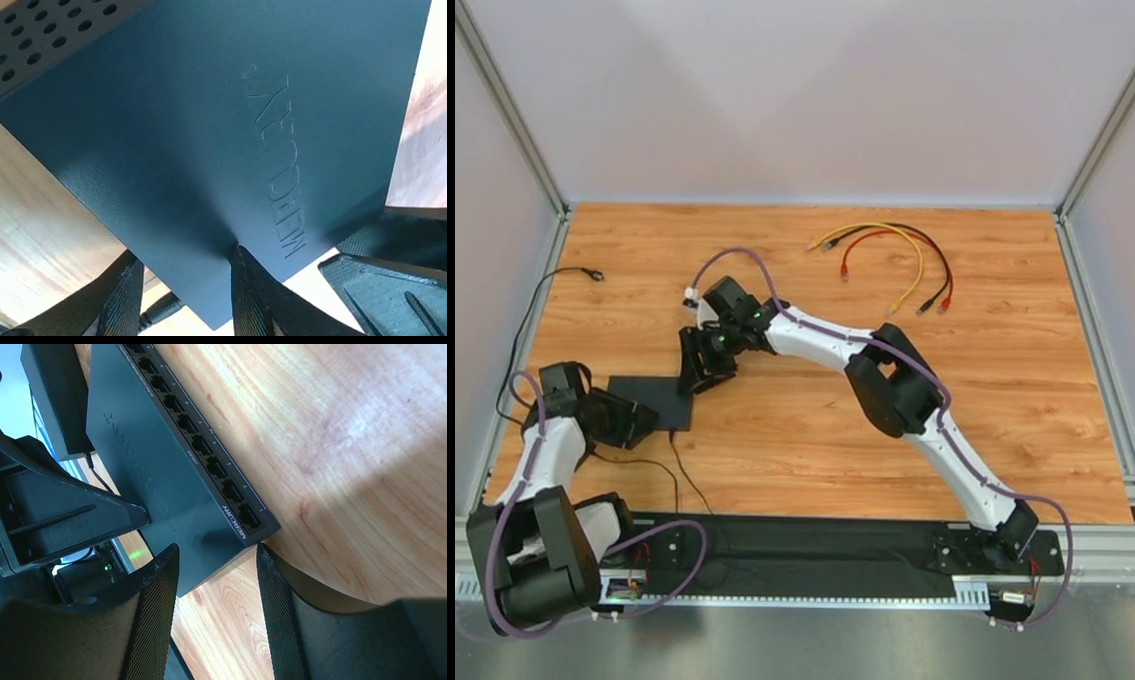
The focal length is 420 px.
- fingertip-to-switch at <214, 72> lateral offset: right 0.006 m
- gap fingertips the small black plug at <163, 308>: 0.048 m
